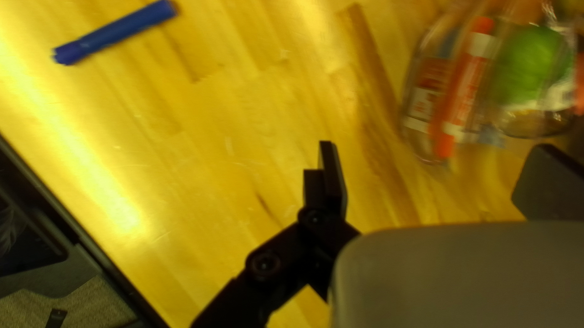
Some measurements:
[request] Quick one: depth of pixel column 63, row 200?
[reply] Its depth is about 340 millimetres.
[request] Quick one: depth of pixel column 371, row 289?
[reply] Its depth is about 65 millimetres.
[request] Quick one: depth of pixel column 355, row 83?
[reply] Its depth is about 389 millimetres.
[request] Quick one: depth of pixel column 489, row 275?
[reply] Its depth is about 66 millimetres.
